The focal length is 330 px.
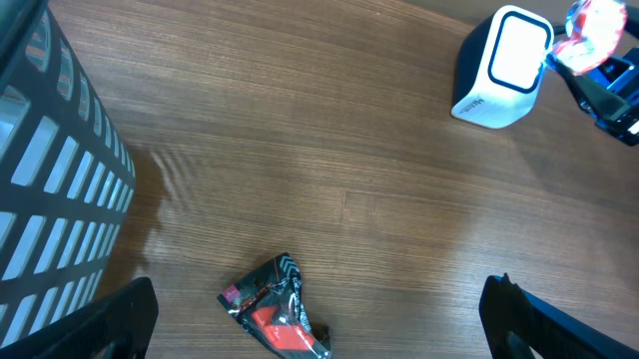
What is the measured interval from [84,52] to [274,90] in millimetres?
196

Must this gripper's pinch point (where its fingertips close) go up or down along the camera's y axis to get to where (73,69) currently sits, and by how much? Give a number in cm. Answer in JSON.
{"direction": "up", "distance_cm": 8.0}

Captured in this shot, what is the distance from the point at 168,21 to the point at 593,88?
42.6cm

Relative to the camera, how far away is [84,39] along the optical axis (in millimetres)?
331

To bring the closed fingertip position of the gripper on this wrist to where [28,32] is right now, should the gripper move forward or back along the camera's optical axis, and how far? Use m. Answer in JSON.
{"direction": "back", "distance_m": 0.026}

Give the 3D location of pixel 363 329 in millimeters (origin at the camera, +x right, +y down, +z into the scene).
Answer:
(47, 162, 350)

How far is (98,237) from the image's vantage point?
8.67 inches

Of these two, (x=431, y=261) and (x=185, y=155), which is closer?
(x=185, y=155)

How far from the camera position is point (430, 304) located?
1.233 ft

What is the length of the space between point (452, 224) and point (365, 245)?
12.0 centimetres

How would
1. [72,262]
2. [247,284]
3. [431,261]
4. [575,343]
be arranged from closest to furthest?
[575,343] → [72,262] → [247,284] → [431,261]

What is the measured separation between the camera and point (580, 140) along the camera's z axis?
19.22 inches

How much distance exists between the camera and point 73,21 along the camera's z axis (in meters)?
0.332

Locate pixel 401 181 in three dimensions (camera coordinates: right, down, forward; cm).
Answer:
(10.0, 0.2, 39.5)

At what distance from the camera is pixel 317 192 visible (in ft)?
1.199

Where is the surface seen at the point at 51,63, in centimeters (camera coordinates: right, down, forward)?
(-9.4, -4.1, 11.2)

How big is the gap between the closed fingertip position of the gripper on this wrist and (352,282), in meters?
0.276

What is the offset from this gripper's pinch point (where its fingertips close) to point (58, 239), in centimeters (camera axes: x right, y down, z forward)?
(-12.7, -0.4, 6.2)

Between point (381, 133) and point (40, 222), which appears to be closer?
point (40, 222)

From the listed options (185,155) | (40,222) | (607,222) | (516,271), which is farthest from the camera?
(607,222)

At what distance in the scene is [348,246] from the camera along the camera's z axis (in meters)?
0.363

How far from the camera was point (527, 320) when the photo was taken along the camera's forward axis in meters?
0.074

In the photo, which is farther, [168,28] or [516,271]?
[516,271]

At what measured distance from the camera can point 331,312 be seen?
34.5 centimetres

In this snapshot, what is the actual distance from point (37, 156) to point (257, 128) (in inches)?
9.90

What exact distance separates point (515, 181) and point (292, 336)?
356 mm
